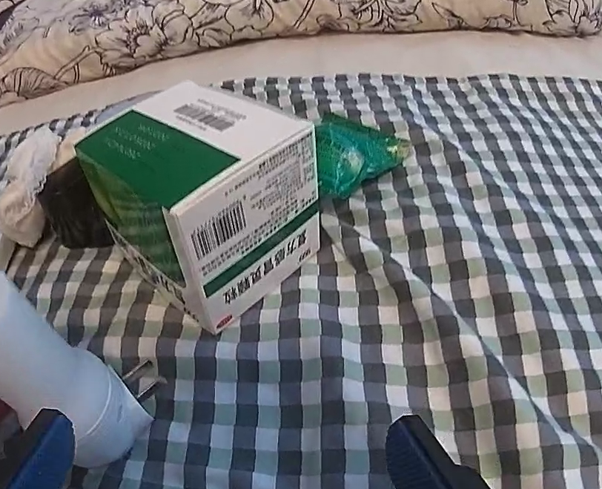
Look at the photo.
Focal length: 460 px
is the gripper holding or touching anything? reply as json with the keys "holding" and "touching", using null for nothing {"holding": null, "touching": null}
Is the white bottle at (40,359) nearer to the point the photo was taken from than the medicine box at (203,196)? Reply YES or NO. YES.
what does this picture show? a green and white box with chinese text sits on a checkered cloth, with a shiny green packet behind it, a white object with metal prongs at the left and a floral fabric at the back.
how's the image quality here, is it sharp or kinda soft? it's a bit soft and grainy, but evenly lit and clear enough to make things out.
